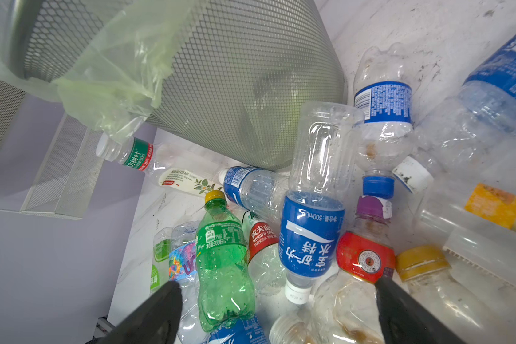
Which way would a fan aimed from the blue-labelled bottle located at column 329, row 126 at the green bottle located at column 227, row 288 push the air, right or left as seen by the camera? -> left
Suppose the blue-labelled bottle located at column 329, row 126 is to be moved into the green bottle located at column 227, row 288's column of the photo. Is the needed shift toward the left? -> yes
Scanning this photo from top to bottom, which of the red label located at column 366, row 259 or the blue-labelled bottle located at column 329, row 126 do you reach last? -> the red label
